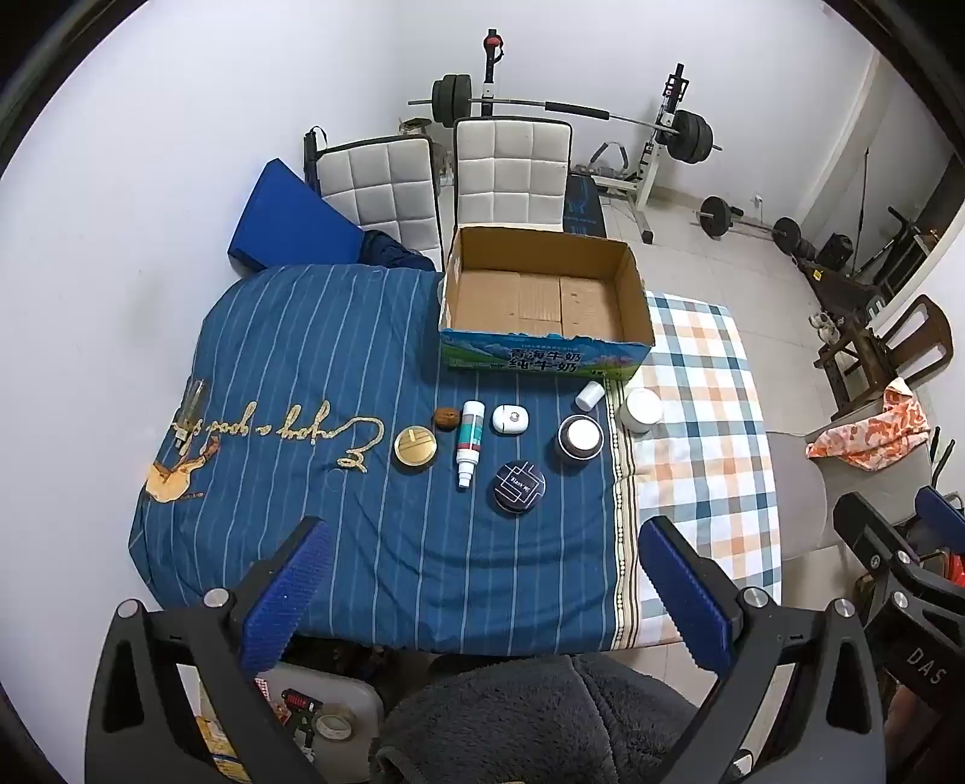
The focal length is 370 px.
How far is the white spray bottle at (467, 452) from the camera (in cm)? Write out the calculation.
Physical span ≈ 13.6 cm
Edge pixels: (462, 489), (475, 400)
Span in the image = sqrt((475 - 462)^2 + (489 - 400)^2) = 90 px
Distance = focal length * physical span / span in the image = 370 * 13.6 / 90 = 55.9 cm
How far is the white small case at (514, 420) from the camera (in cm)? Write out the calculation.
Physical span ≈ 5.7 cm
Edge pixels: (491, 420), (528, 420)
Span in the image = 528 - 491 = 37 px
Distance = focal length * physical span / span in the image = 370 * 5.7 / 37 = 57.0 cm
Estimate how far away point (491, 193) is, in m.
1.16
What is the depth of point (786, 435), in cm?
88.0
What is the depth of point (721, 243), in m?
1.93
